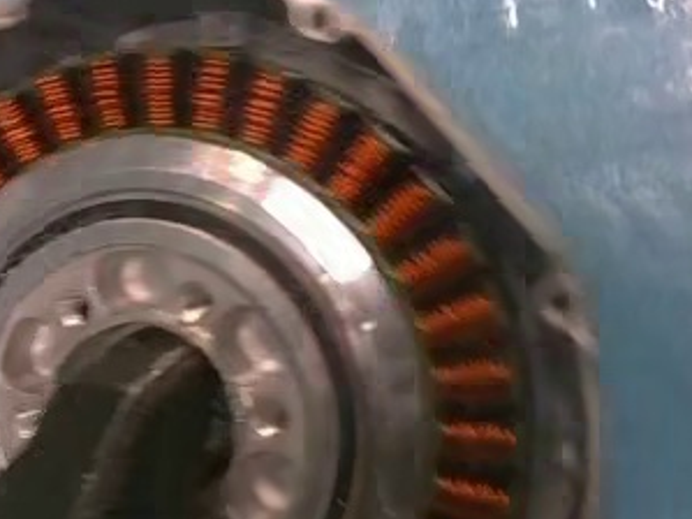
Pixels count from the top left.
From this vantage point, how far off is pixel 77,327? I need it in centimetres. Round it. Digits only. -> 10
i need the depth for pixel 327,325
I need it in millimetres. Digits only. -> 98
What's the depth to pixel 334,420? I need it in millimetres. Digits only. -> 98
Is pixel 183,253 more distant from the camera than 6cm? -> Yes
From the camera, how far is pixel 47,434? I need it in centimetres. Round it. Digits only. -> 8
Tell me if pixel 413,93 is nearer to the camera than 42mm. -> No
